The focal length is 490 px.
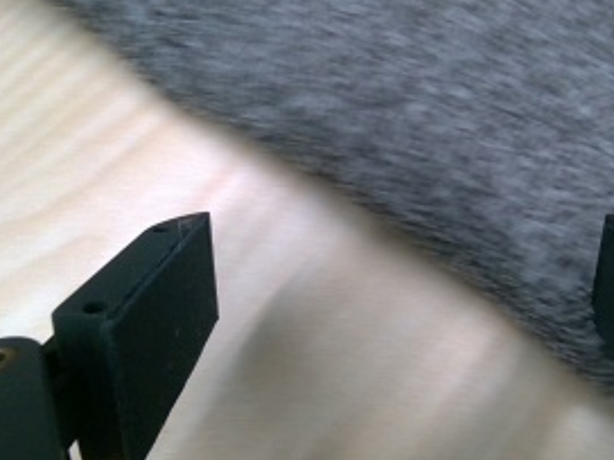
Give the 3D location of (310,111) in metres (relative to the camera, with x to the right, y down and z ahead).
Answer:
(0.001, -0.030, 0.124)

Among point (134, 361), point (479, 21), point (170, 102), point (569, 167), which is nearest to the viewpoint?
point (134, 361)

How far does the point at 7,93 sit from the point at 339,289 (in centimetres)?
11.2

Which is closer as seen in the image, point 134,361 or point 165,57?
point 134,361

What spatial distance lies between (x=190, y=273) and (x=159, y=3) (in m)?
0.095

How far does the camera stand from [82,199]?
134 mm

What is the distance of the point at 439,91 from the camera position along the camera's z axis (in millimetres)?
110

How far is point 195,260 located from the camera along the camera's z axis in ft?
0.290

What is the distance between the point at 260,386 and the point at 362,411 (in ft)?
0.076

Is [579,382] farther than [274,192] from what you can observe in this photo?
No

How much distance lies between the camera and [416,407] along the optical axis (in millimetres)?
106

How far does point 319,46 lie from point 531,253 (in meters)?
0.079

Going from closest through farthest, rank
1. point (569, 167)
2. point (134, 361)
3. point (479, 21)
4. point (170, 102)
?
point (134, 361) → point (569, 167) → point (479, 21) → point (170, 102)

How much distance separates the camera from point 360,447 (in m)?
0.105

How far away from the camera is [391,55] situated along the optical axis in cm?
12.2

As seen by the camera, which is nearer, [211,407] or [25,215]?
[211,407]

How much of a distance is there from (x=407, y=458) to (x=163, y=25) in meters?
0.129

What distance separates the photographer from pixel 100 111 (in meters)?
0.142

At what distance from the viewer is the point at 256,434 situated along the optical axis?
10.9cm

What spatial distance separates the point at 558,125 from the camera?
10.1 cm

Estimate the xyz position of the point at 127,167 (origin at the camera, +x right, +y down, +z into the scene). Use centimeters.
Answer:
(-4.7, -1.7, 13.5)

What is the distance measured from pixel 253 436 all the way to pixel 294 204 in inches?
2.14

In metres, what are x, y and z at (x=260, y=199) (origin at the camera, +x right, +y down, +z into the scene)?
(-0.011, -0.008, 0.127)
